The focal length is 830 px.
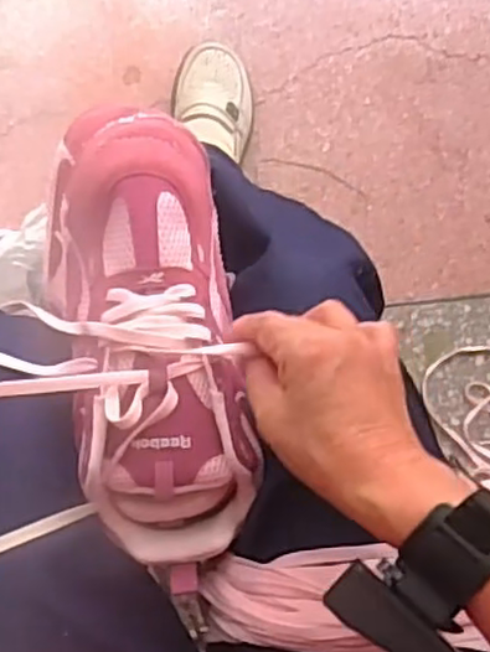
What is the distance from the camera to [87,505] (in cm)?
48.3

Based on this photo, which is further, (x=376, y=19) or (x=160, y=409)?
(x=376, y=19)

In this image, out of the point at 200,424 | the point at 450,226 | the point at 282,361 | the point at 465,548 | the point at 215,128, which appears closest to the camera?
the point at 465,548

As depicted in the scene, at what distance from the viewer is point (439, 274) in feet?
3.156

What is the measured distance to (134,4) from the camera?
1011mm

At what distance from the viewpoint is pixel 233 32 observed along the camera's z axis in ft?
3.301

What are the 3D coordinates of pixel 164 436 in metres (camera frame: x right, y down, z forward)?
(-0.046, 0.063, 0.459)

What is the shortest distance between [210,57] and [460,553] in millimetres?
720

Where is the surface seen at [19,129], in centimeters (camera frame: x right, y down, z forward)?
(-26.6, -22.9, 96.7)

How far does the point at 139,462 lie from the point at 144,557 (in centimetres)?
6.2

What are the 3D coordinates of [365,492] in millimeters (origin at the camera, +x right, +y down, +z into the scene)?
(54, 76, 379)

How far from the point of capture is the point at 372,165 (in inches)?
38.64

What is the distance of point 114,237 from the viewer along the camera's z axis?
0.486 m

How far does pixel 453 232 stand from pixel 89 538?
64.3 cm

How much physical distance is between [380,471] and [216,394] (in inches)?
4.82

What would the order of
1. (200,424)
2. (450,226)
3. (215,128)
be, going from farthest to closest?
(450,226) → (215,128) → (200,424)

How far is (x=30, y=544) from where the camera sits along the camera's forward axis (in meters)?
0.461

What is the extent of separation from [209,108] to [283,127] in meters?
0.123

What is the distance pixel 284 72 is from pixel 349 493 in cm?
71.9

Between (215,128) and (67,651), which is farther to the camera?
(215,128)

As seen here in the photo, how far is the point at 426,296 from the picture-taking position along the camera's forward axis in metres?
0.952

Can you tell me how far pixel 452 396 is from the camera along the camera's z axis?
3.070ft

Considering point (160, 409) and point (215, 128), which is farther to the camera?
point (215, 128)
